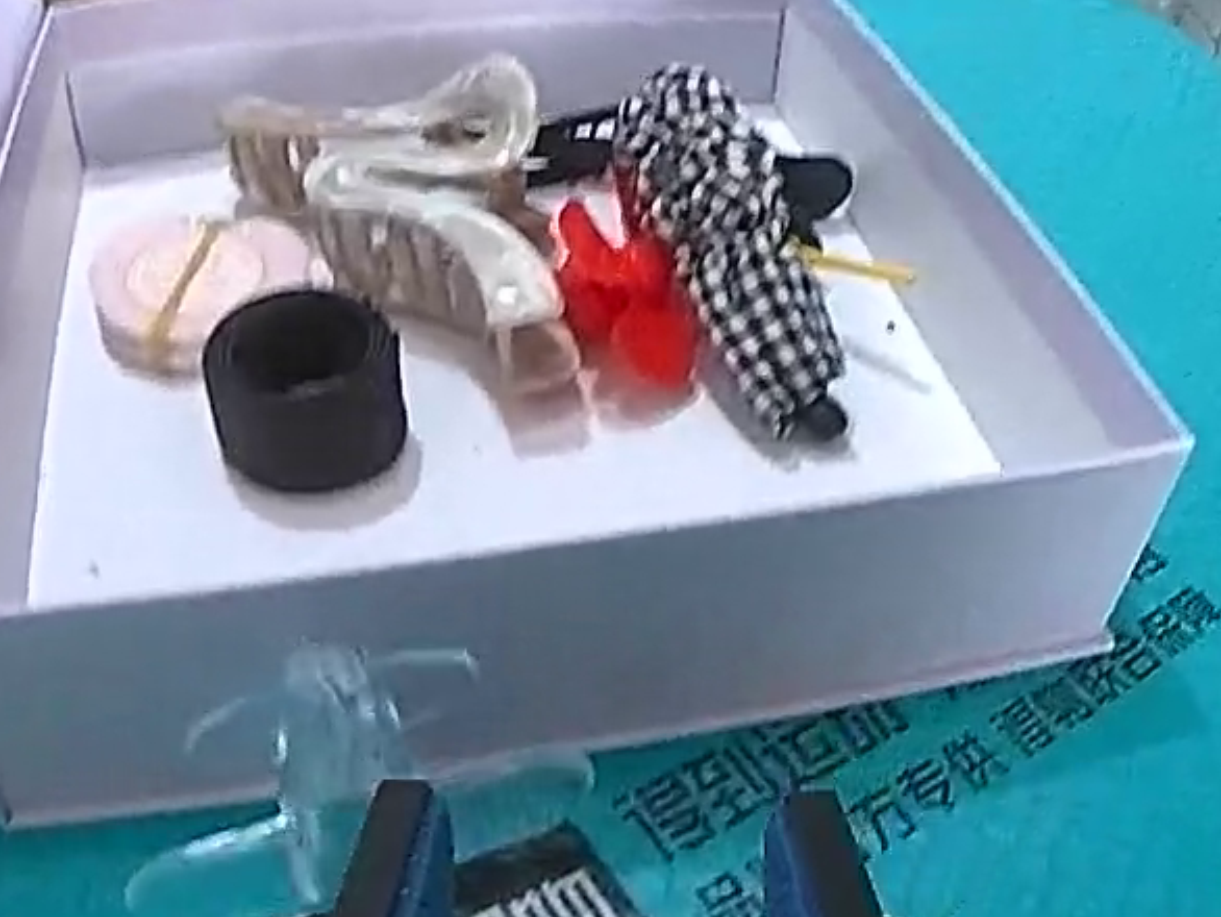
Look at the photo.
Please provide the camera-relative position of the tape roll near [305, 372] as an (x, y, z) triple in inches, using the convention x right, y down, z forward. [-2.5, -1.0, 10.8]
